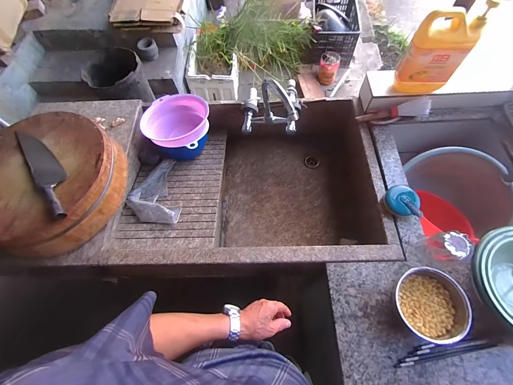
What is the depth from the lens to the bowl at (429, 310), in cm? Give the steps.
Edge pixels: (434, 268), (435, 343)
True size across the view ≈ 16.8 cm
Apparent size = √((435 - 434)² + (343 - 268)²) = 75 px
Focal length ≈ 260 px
Depth = focal length · true size / apparent size = 260 · 16.8 / 75 = 58.2 cm
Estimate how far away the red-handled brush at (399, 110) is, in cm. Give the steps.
Edge pixels: (355, 117), (431, 108)
True size across the view ≈ 23.9 cm
Apparent size = √((431 - 355)² + (117 - 108)²) = 77 px
Depth = focal length · true size / apparent size = 260 · 23.9 / 77 = 80.7 cm
